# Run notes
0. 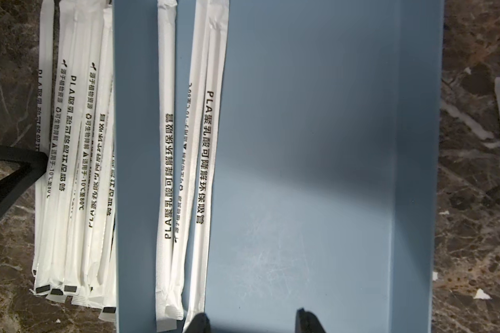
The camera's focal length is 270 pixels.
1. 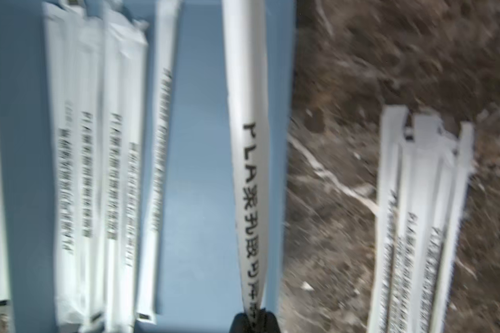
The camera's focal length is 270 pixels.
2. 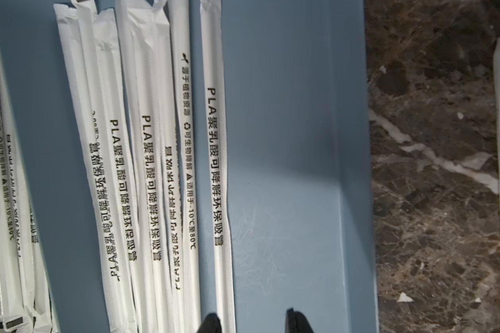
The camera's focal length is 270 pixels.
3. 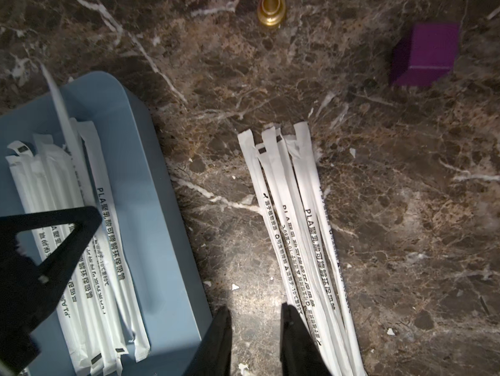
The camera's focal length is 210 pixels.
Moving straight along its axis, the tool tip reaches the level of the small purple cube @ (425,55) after 11 cm.
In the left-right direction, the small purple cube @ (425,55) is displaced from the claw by 12 cm to the right.
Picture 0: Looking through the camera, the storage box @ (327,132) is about 17 cm away.
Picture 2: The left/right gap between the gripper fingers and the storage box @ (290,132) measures 2 cm to the right.
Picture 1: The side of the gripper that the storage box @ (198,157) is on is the left.
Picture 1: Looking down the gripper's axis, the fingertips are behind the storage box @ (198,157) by 12 cm.
